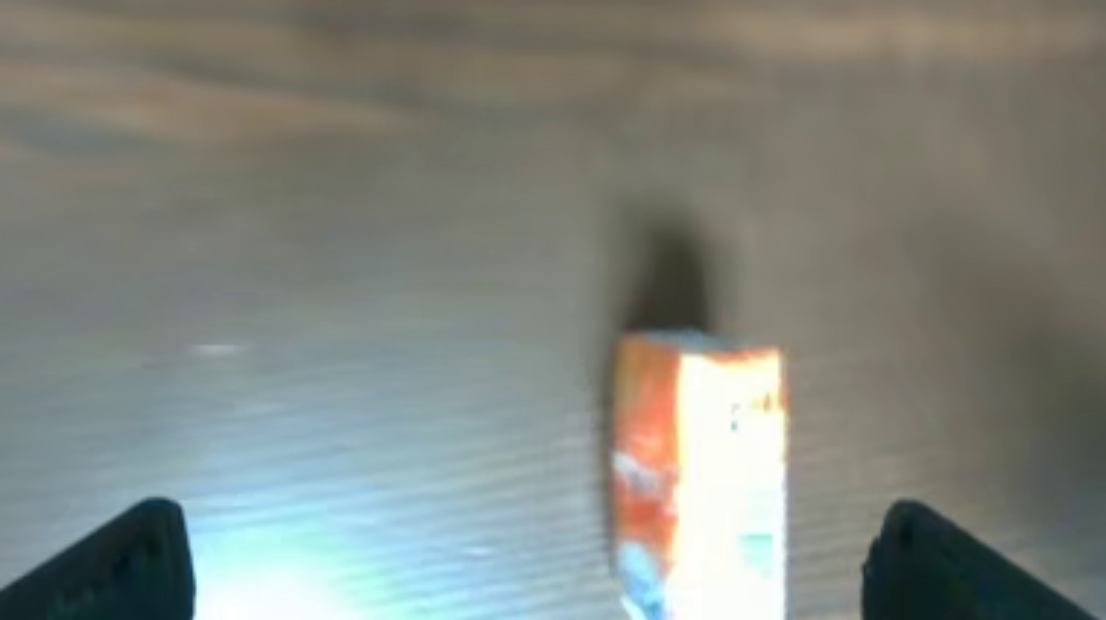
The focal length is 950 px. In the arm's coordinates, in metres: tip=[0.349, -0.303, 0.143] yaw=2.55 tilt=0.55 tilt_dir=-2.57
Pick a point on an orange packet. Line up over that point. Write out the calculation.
Orange packet: pixel (700, 390)
Where the gripper would land: (377, 373)
Offset right in the image ≈ 0.062 m
Offset up in the image ≈ 0.003 m
Image right, in the arm's axes = (cos(yaw), sin(yaw)) = (cos(2.55), sin(2.55)) = (-0.830, 0.558)
Image up, in the arm's axes = (-sin(yaw), cos(yaw)) = (-0.558, -0.830)
Move = offset right · image right + offset up · image up = 0.062 · (-0.830, 0.558) + 0.003 · (-0.558, -0.830) = (-0.053, 0.032) m
Goal = tip + move = (0.349, -0.303) + (-0.053, 0.032) = (0.296, -0.271) m
Length of the move = √((-0.053)² + 0.032²) = 0.062 m
Lined up to begin with (within 0.02 m)? 0.062 ≥ 0.02, so no
